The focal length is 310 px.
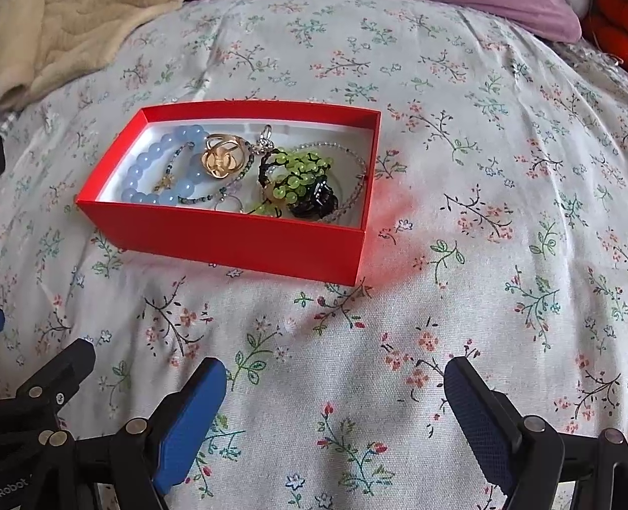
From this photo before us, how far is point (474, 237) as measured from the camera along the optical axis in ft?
0.618

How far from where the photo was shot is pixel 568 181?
21.2 cm

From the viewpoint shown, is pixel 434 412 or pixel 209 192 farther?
pixel 209 192

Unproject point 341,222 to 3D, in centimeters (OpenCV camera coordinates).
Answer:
(1.4, -1.6, 15.2)

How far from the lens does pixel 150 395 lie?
0.149m

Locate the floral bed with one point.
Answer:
(498,290)

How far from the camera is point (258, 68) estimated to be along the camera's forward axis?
0.285 m

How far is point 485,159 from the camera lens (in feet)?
0.735

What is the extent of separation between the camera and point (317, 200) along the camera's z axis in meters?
0.156

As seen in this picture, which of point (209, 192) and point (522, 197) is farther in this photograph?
point (522, 197)

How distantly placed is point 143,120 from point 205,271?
133 mm

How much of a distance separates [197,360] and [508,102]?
0.357 meters

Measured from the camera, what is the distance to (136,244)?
0.186 meters

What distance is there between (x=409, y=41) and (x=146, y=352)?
389 millimetres

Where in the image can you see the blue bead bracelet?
(155, 174)

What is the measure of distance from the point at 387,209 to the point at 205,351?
0.146 metres

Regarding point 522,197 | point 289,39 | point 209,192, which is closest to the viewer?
point 209,192

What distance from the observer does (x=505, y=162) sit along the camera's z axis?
22.3cm

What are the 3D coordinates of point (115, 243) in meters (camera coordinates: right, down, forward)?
(-0.144, -0.011, 0.193)
